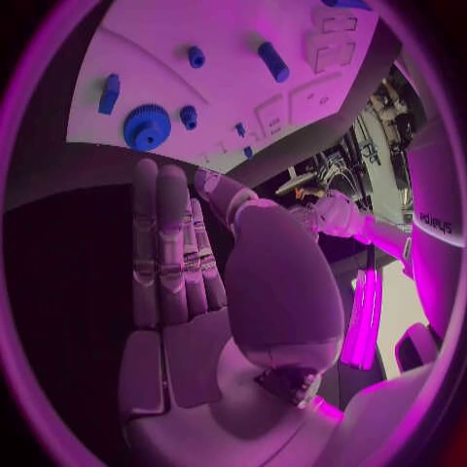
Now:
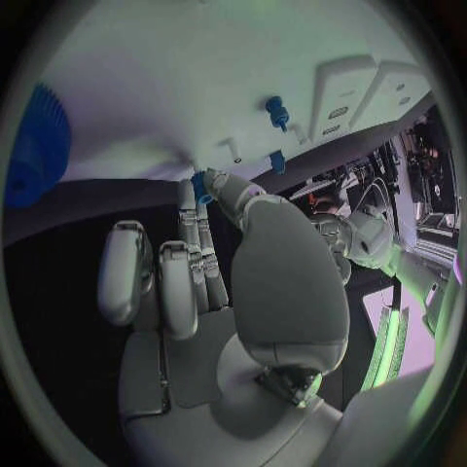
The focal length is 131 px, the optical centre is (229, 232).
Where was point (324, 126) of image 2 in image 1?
[270, 130]
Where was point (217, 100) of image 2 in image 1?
[215, 128]
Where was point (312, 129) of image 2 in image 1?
[264, 133]
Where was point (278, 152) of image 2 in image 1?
[248, 147]
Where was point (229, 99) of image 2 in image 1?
[219, 127]
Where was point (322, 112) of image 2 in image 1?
[264, 123]
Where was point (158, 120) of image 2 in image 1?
[193, 134]
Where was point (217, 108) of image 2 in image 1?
[215, 130]
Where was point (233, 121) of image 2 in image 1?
[221, 134]
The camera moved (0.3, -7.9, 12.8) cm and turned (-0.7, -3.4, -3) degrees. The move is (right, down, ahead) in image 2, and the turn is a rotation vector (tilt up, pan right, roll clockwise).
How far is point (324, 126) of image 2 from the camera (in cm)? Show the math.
In image 1: (270, 130)
Lens distortion: too large to triangulate
Depth ≈ 10.9 cm
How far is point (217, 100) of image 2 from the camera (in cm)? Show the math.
In image 1: (215, 128)
Lens distortion: too large to triangulate
Depth ≈ 6.7 cm
